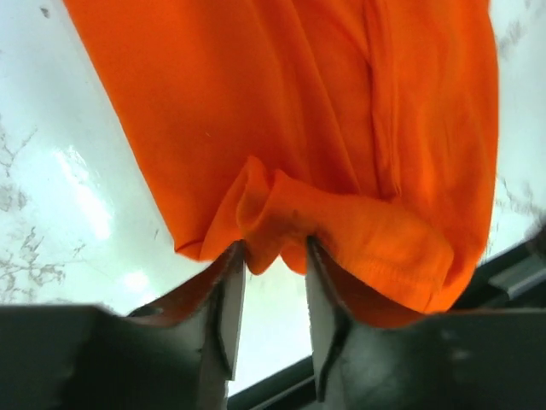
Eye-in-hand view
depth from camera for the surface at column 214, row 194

It's about 178 millimeters away.

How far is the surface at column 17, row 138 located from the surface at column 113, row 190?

Around 46 millimeters.

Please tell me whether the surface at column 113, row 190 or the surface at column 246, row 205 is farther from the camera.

The surface at column 113, row 190, it's more distant.

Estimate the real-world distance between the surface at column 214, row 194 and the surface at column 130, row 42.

Best guess: 80 millimeters.

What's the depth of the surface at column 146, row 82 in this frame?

About 155 millimeters from the camera.

